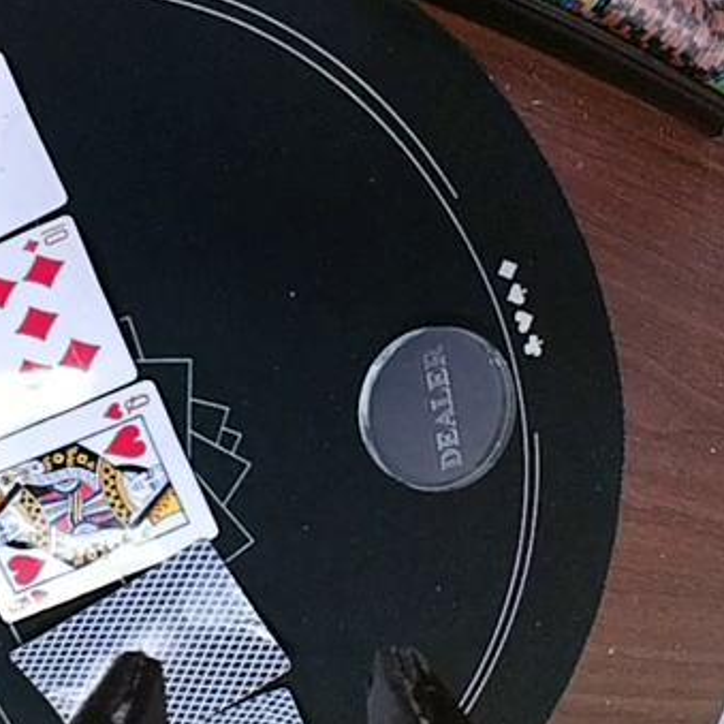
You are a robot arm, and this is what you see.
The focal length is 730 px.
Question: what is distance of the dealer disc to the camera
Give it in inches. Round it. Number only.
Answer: 10

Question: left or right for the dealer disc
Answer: right

